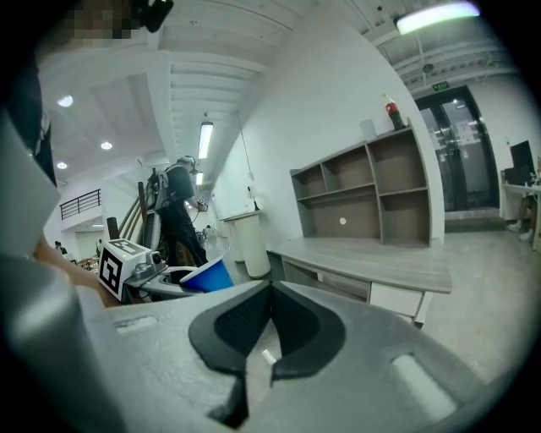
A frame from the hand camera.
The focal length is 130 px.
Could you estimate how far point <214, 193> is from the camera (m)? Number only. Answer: 4.39
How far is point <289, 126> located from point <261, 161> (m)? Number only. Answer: 0.65
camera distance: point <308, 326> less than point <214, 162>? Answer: Yes.
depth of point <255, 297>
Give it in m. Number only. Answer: 0.09
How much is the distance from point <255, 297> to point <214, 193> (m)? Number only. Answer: 4.88
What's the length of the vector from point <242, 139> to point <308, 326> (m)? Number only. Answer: 2.40
